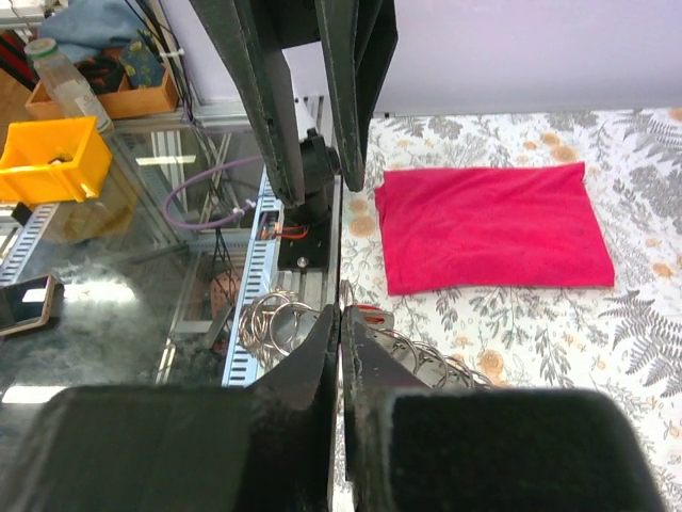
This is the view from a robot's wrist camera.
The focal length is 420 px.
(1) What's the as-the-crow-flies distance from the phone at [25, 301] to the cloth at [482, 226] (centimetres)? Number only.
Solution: 63.0
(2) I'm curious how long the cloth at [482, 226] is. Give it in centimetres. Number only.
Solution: 29.3
